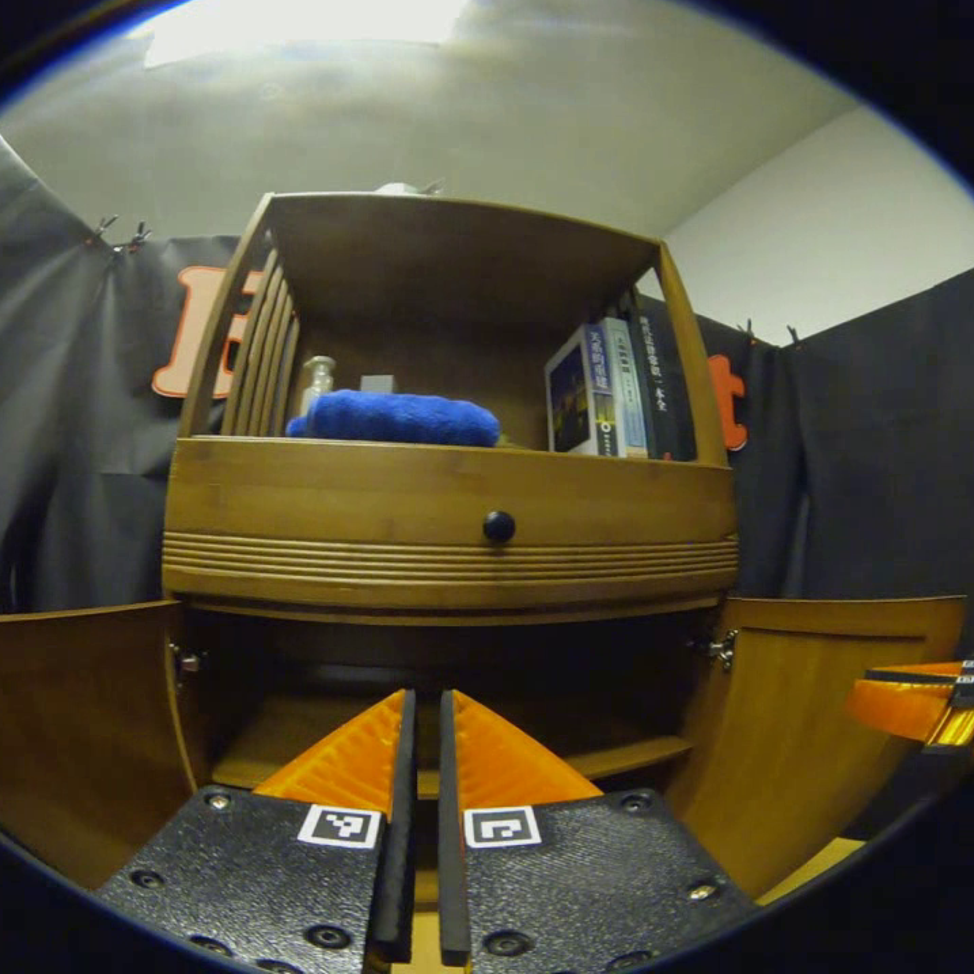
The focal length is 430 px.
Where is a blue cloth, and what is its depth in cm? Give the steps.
Pixel: (410, 419)
Opposite edges: (308, 412), (499, 422)
Apparent size = √((499 - 308)² + (422 - 412)²) = 191 px
True size ≈ 17.2 cm
Distance = focal length · true size / apparent size = 430 · 17.2 / 191 = 38.7 cm
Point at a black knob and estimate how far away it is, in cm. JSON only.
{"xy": [500, 523], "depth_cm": 32.4}
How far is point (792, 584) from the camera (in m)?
0.820
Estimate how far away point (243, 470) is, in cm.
31.9
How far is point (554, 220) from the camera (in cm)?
46.0
